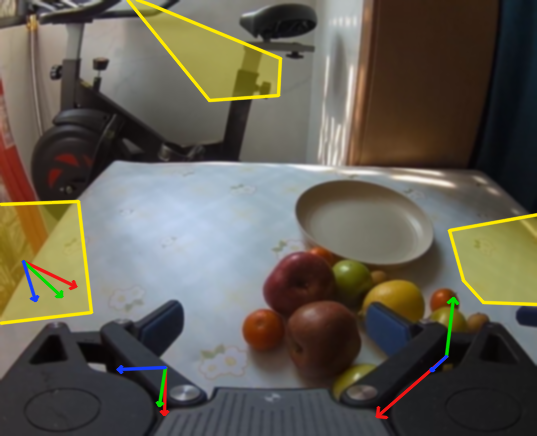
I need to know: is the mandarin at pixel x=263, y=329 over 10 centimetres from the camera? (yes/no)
Yes.
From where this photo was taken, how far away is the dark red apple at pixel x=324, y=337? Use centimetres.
21.0 centimetres.
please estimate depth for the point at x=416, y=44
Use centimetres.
47.5 centimetres.
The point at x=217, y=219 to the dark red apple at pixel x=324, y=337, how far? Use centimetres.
26.2 centimetres.
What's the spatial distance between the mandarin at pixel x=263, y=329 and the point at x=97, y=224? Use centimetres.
32.3 centimetres.
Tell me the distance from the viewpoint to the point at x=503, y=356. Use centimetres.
6.6 centimetres.
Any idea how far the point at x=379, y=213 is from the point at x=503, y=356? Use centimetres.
38.6 centimetres.
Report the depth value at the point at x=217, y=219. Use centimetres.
42.9 centimetres.
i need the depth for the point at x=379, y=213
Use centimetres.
43.7 centimetres.
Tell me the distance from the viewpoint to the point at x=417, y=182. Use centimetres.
54.2 centimetres.
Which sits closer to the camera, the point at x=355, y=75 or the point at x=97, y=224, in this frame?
The point at x=97, y=224.
